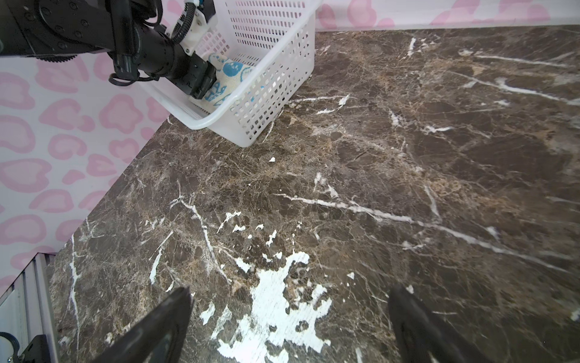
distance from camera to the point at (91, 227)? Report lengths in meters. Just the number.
0.437
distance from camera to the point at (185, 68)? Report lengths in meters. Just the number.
0.355
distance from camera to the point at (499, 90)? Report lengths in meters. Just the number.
0.237
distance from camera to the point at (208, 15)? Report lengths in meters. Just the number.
0.344
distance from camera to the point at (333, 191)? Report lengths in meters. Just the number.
0.260
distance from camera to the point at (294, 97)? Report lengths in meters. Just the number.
0.367
